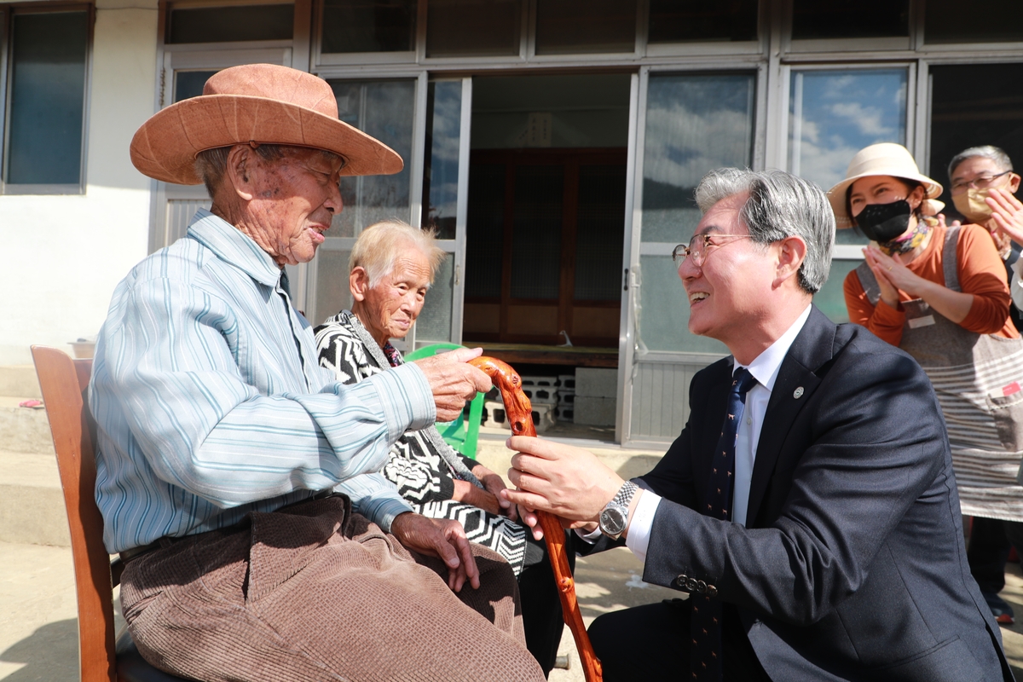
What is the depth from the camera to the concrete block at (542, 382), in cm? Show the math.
Edge pixels: (522, 381), (558, 382)
True size parallel to the image plane ≈ 39.3 cm
Apparent size = √((558 − 522)² + (382 − 381)²) = 36 px
Focal length ≈ 660 px
Distance from the camera = focal length × true size ÷ apparent size = 660 × 39.3 ÷ 36 = 720.5 cm
